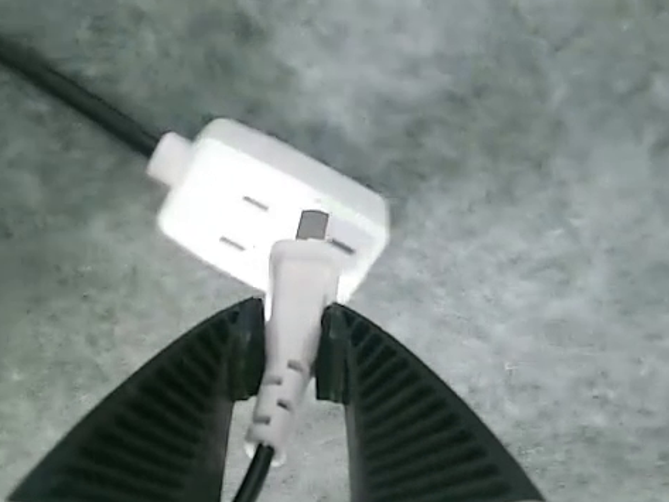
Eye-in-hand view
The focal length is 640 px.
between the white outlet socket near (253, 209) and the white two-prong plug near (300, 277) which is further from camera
the white outlet socket
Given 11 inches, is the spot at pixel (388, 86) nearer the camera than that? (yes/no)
yes
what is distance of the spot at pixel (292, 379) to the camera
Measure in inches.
4.5 inches
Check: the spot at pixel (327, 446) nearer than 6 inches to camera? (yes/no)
no
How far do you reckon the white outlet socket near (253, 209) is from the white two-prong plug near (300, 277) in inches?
1.1 inches
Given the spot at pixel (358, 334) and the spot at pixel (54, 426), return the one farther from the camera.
the spot at pixel (54, 426)
